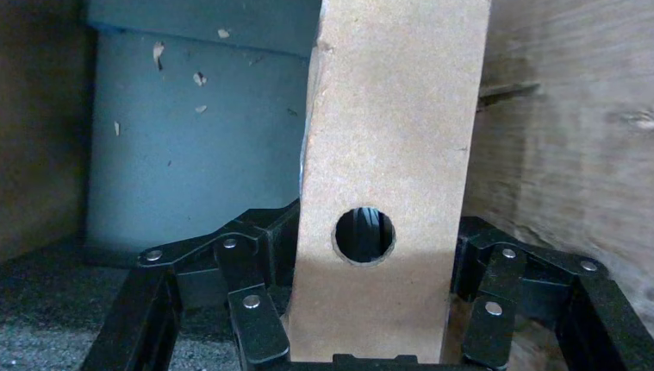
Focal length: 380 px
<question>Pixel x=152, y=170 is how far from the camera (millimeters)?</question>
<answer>Roughly 285 mm.</answer>
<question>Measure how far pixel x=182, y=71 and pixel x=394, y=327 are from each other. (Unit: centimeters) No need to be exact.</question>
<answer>Close to 24 cm.</answer>
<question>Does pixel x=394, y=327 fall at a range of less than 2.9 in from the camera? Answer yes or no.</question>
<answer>no</answer>
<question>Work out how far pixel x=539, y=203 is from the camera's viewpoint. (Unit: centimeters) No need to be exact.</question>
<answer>14 cm, roughly.</answer>
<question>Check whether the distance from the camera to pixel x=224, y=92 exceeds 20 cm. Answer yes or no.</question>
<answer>yes</answer>
